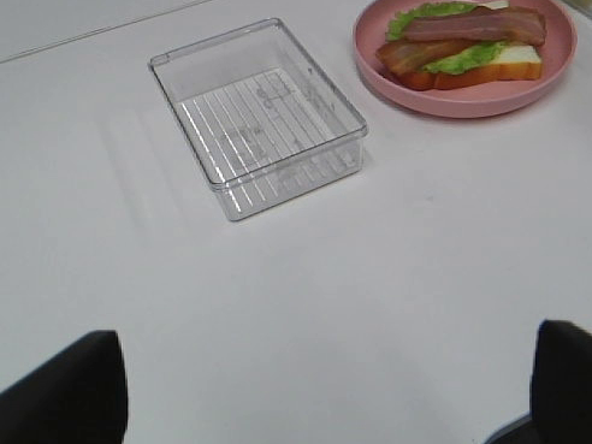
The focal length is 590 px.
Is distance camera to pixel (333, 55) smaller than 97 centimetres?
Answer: Yes.
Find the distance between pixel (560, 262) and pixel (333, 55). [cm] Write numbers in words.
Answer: Thirty-one centimetres.
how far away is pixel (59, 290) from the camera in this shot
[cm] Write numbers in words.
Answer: Forty-five centimetres.
